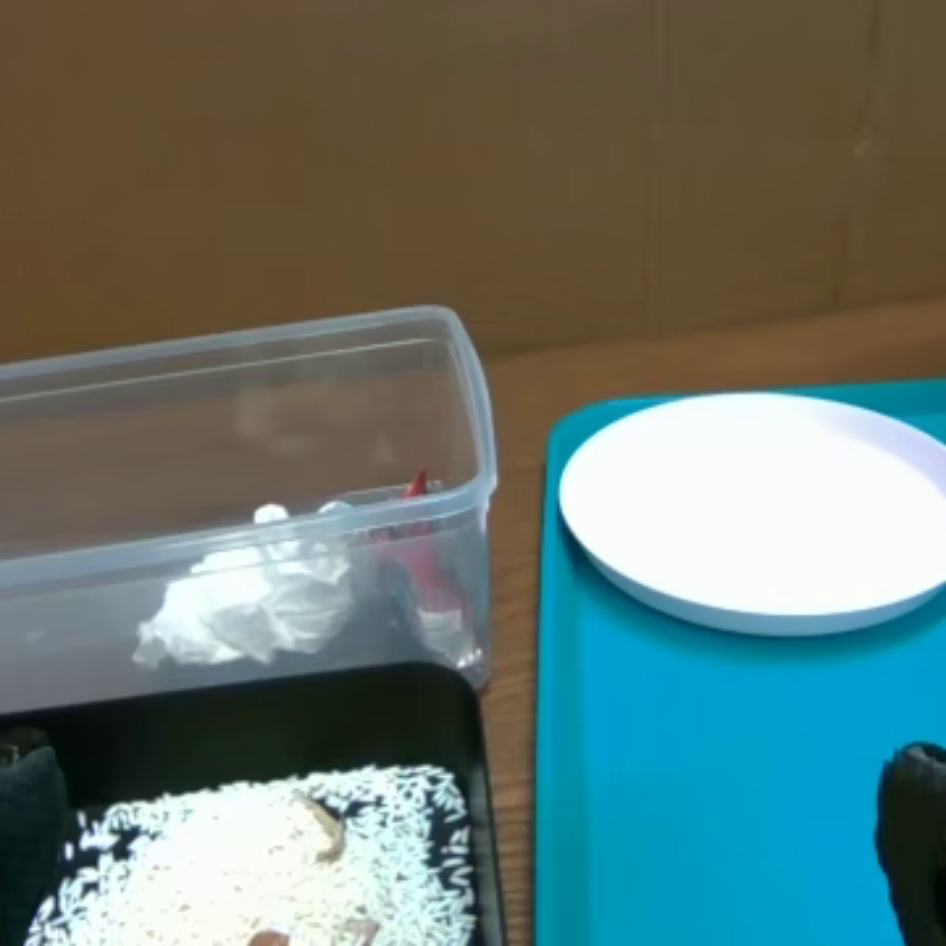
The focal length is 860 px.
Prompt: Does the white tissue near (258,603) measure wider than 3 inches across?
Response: nope

